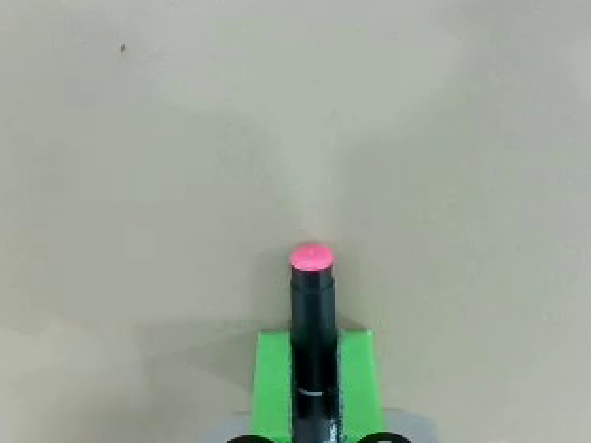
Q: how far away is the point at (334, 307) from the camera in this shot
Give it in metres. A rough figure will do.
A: The point at (334, 307) sits about 0.15 m away.
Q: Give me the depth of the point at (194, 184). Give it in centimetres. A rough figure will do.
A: I'd estimate 14 cm.
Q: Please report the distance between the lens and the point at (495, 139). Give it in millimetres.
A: 139 mm, roughly.
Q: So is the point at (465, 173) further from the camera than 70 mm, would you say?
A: yes
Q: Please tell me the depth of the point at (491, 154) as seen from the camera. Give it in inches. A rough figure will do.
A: Looks like 6 in.
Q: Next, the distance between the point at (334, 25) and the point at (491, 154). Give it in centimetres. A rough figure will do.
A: Estimated: 4 cm.
